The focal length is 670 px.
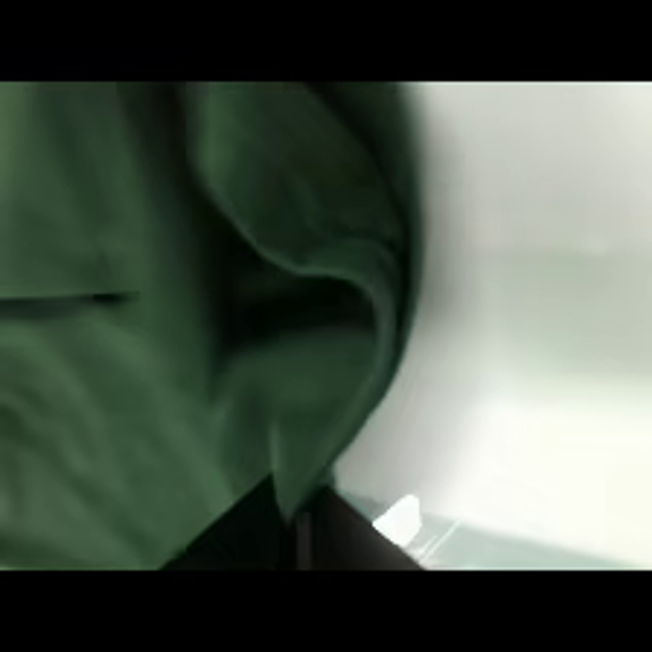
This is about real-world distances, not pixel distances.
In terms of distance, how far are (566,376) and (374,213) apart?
0.06 m

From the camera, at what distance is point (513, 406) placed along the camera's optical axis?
18.3 cm

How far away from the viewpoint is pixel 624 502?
0.17 metres

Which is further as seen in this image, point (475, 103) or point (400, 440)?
point (400, 440)

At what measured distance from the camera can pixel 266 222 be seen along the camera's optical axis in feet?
0.60

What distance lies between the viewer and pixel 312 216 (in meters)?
0.18

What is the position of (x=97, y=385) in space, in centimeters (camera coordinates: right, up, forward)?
(-7.4, -0.9, 26.4)

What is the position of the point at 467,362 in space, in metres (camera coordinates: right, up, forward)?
(0.051, 0.000, 0.186)

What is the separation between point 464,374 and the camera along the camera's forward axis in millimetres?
188

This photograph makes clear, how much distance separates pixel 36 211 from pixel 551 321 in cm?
17.5

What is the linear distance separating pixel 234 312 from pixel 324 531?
78 millimetres

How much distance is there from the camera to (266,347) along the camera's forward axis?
20.0cm

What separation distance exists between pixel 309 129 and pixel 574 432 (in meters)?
0.10

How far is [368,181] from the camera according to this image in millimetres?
170

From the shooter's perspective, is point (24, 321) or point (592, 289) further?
point (24, 321)

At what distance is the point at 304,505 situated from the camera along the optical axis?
0.17 m

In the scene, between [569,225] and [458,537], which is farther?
[458,537]

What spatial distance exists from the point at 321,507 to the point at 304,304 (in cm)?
5.9

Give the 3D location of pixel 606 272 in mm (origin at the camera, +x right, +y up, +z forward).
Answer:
(74, 21, 152)

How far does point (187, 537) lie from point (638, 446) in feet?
0.59

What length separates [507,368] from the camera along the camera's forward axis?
0.586 ft
